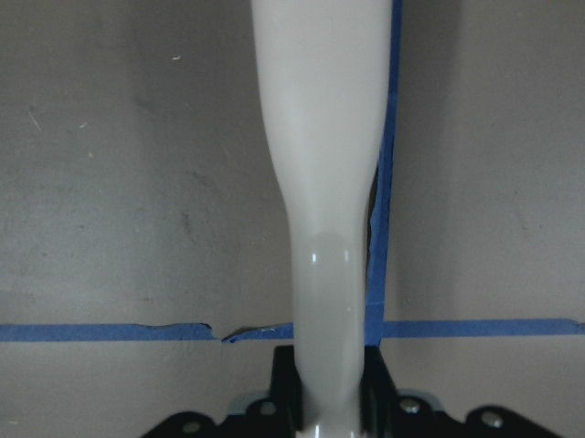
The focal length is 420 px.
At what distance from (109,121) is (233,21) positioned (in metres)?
0.070

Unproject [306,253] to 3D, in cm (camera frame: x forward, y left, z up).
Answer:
(12.9, -0.4, -1.0)

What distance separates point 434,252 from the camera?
0.689ft

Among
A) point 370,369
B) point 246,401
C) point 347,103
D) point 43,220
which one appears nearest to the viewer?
point 347,103

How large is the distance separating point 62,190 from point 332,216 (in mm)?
140

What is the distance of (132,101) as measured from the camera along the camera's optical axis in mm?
187

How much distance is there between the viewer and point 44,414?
0.233m

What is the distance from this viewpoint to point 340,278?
0.421 ft

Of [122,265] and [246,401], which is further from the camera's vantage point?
[246,401]

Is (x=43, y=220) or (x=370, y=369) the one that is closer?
(x=370, y=369)

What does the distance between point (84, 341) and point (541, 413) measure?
0.255 m

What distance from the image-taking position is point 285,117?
4.77 inches

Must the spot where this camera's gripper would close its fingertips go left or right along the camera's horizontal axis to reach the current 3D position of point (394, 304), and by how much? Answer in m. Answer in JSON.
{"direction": "right", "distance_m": 0.039}

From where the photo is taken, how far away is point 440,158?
197mm

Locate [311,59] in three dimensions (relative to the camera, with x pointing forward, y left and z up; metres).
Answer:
(0.116, -0.005, 0.044)

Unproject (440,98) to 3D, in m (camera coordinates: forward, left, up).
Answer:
(0.189, -0.065, 0.055)

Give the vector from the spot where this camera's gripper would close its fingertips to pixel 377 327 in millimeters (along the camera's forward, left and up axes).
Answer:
(61, -31, 2)

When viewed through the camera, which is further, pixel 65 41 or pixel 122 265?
pixel 122 265

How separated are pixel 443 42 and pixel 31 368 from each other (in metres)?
0.260

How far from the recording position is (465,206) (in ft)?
0.668

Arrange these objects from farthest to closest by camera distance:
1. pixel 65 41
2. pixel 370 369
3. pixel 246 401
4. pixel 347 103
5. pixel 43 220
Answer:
pixel 246 401
pixel 43 220
pixel 65 41
pixel 370 369
pixel 347 103

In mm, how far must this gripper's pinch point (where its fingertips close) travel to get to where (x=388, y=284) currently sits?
69

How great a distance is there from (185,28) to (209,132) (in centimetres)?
4.4

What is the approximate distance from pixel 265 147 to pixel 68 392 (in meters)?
0.171

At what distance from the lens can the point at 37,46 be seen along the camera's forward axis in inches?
7.07

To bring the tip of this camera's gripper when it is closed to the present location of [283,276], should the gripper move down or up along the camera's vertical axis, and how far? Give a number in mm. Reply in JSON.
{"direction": "up", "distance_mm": 30}

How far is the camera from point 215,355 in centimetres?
22.4
